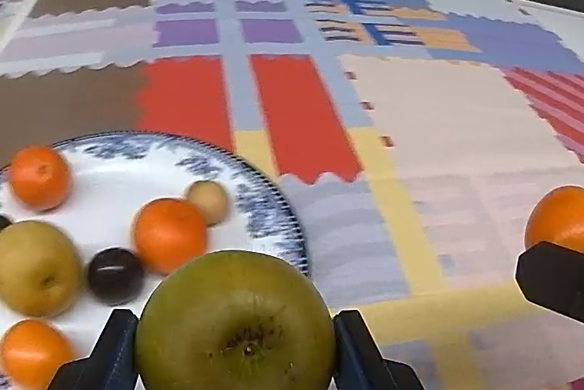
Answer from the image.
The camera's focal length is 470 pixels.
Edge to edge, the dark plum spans 3.0 cm.
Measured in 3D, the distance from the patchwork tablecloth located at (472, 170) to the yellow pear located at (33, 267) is 30.1 cm.
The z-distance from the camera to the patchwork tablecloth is 32.4 cm.
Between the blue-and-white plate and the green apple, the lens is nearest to the green apple.
